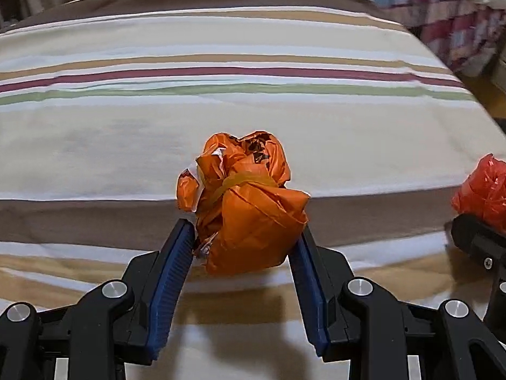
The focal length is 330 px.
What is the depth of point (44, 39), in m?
0.294
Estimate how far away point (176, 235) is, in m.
0.102
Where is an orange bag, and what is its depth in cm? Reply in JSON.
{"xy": [251, 221], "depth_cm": 9.6}
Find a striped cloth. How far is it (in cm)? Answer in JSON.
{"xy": [8, 167], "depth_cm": 17.7}
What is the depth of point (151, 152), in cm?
19.2
